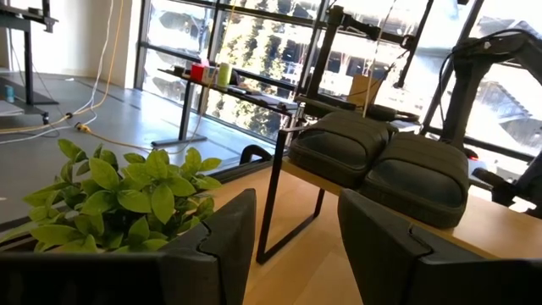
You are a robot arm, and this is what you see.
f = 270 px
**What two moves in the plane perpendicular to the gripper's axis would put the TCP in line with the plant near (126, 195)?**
11.4 cm to the left; 3.6 cm down

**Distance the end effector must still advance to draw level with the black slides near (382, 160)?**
16.3 cm

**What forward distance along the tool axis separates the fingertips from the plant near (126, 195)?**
7.3 cm

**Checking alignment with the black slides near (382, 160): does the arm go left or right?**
right

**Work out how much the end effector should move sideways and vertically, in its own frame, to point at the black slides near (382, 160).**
9.9 cm to the right; 4.4 cm down

